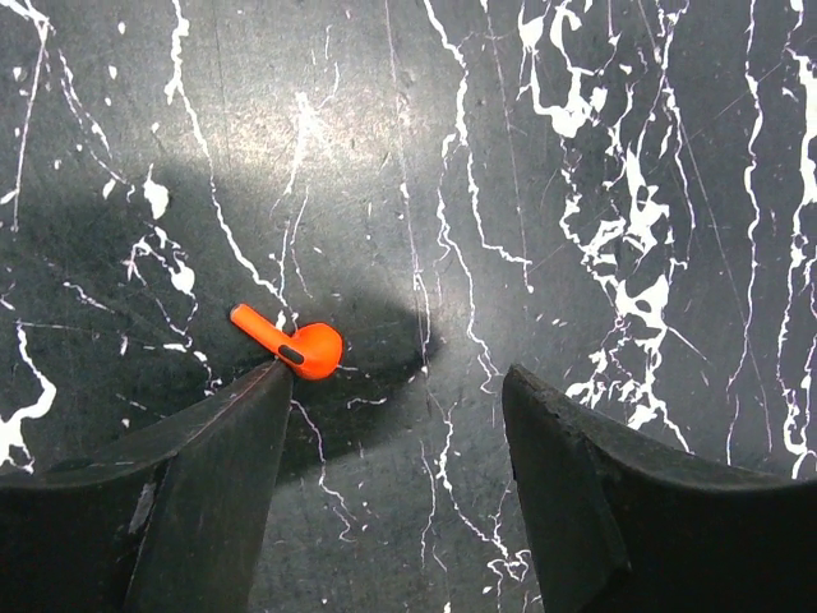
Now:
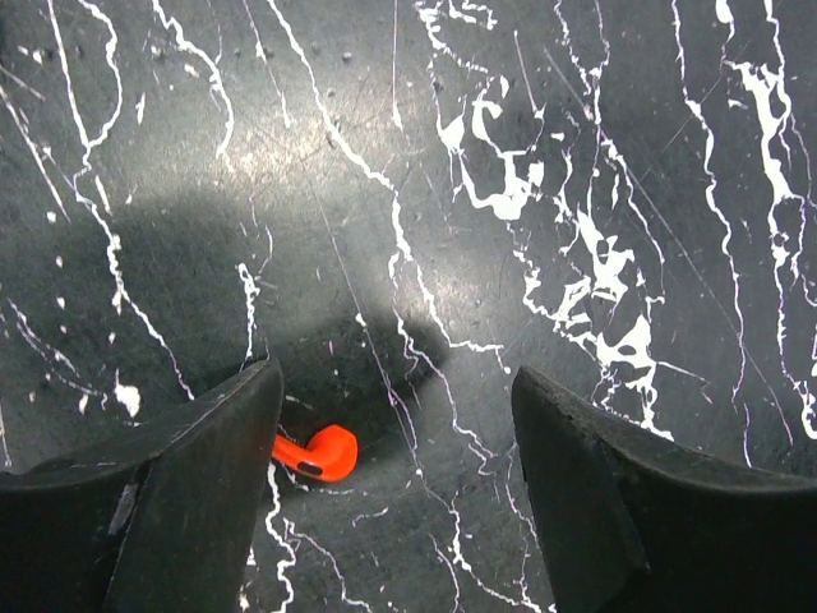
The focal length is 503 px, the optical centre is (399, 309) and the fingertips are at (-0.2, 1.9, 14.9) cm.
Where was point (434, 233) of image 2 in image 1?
[493, 125]
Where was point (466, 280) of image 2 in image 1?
[512, 183]
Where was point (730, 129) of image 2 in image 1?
[779, 117]
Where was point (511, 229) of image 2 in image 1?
[564, 146]
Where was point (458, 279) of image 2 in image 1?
[505, 179]
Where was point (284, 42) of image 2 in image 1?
out of view
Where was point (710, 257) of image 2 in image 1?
[736, 237]
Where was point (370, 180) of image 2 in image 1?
[445, 51]
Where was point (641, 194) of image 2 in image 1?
[688, 153]
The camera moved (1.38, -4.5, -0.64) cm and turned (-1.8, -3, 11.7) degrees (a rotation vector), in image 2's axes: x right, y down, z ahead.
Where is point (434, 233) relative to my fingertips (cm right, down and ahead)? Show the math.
Match in image 1: (493, 125)
Lens distortion: small
With the camera's turn undone = (493, 125) rotated by (1.8, 3, -11.7) degrees = (480, 87)
Disparity in y = 87 − 233 = -146 px
Pixels from centre = 87 − 309 = -222 px
Depth = (focal length × move down − pixels from centre × move ahead) / disparity = (503 × (-4.5) − (-222) × (-0.64)) / (-146) = (-2263.5 − 142.08) / (-146) = -2405.58 / (-146) = 16.5 cm
Right of the camera = (x − centre x) × depth / focal length = (434 − 399) × 16.5 / 503 = 1.1 cm
Down from the camera = (y − centre y) × depth / focal length = (233 − 309) × 16.5 / 503 = -2.5 cm
From the fingertips = (right, down, depth) − fingertips = (1.1, -2.5, 16.5) − (-0.2, 1.9, 14.9) = (1.3, -4.4, 1.6) cm
Is that point where the fingertips would close? no
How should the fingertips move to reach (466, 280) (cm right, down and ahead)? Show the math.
Match in image 1: (512, 183)
Lens distortion: small
With the camera's turn undone = (512, 183) rotated by (1.8, 3, -11.7) degrees = (511, 141)
Disparity in y = 141 − 280 = -139 px
Pixels from centre = 141 − 309 = -168 px
Depth = (focal length × move down − pixels from centre × move ahead) / disparity = (503 × (-4.5) − (-168) × (-0.64)) / (-139) = (-2263.5 − 107.52) / (-139) = -2371.02 / (-139) = 17.1 cm
Right of the camera = (x − centre x) × depth / focal length = (466 − 399) × 17.1 / 503 = 2.3 cm
Down from the camera = (y − centre y) × depth / focal length = (280 − 309) × 17.1 / 503 = -1.0 cm
From the fingertips = (right, down, depth) − fingertips = (2.3, -1.0, 17.1) − (-0.2, 1.9, 14.9) = (2.5, -2.9, 2.2) cm
Is that point where the fingertips would close? no
